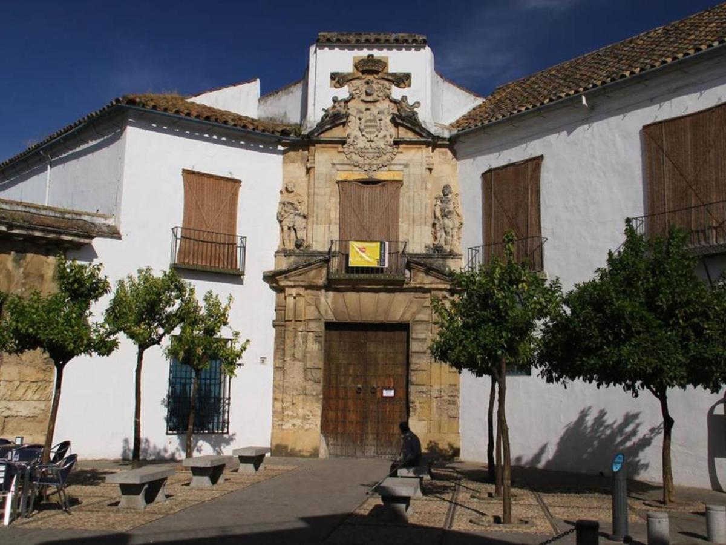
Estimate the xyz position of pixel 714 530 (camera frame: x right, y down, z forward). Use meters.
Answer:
(3.54, 2.60, 7.96)

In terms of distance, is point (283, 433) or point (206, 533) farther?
point (283, 433)

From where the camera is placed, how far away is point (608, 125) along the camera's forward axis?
14.4 meters

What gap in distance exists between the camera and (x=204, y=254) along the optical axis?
51.8 ft

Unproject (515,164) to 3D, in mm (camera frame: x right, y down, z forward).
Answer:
(3052, -2158, 15797)

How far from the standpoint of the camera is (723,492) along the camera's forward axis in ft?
38.4

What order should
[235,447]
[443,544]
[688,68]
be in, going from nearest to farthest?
[443,544]
[688,68]
[235,447]

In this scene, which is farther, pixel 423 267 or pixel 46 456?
pixel 423 267

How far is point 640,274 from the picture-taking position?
34.2 ft

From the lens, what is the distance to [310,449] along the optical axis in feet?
51.9

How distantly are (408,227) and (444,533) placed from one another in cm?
910

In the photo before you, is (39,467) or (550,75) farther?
(550,75)

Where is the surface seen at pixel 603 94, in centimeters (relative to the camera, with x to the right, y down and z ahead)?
(438, -324, 1440)

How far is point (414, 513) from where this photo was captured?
9.44 m

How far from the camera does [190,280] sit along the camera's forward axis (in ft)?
51.1

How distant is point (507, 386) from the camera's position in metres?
15.4

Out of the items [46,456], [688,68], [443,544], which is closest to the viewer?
[443,544]

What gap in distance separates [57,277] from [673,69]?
10.2 m

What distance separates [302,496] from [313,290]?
6188 millimetres

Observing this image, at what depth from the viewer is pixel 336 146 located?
55.8 feet

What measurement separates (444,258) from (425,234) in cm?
68

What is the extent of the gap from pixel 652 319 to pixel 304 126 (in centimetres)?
960

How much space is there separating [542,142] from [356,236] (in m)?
4.23
